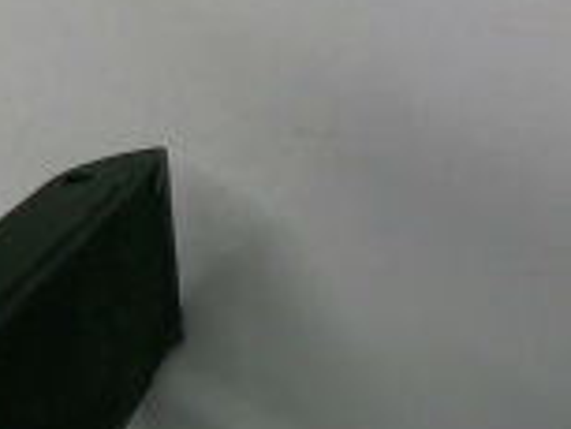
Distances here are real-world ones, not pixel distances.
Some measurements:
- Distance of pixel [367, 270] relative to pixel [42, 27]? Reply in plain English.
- Looks like 61 mm.
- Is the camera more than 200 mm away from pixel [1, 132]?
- No
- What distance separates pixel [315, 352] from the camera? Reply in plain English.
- Roughly 99 mm from the viewpoint.
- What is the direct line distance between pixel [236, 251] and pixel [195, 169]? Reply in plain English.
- It comes to 13 mm.
